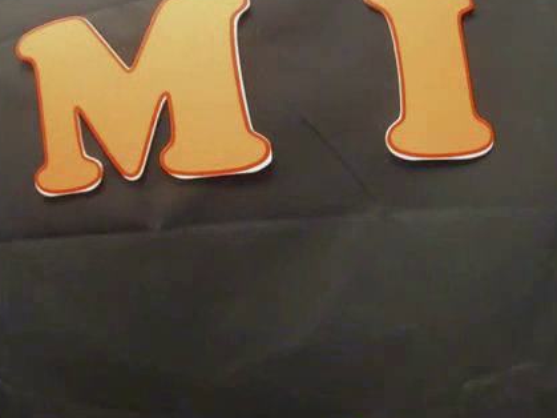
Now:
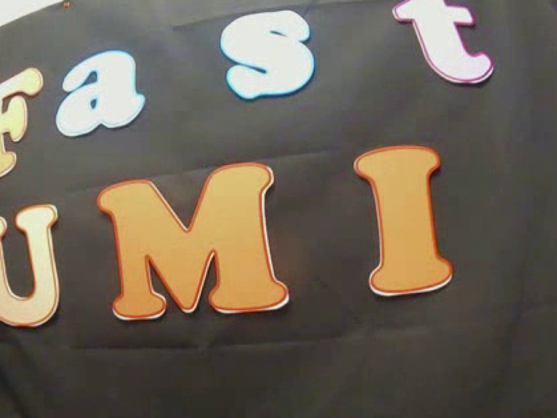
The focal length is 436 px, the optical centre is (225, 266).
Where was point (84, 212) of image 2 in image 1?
[2, 66]
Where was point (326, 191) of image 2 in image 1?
[322, 21]
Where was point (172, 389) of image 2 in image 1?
[114, 293]
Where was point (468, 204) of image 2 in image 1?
[509, 61]
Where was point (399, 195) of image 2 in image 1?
[422, 33]
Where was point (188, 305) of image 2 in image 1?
[132, 170]
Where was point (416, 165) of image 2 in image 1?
[443, 3]
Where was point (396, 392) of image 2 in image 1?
[417, 298]
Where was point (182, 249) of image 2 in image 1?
[123, 95]
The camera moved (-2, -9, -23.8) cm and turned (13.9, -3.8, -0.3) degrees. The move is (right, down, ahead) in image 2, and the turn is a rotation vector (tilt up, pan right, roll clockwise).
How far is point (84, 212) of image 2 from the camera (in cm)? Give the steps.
Same point in image 1: (2, 66)
Lens distortion: too large to triangulate
Depth ≈ 95.6 cm
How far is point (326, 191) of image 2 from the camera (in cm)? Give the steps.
Same point in image 1: (322, 21)
Lens distortion: too large to triangulate
Depth ≈ 80.9 cm
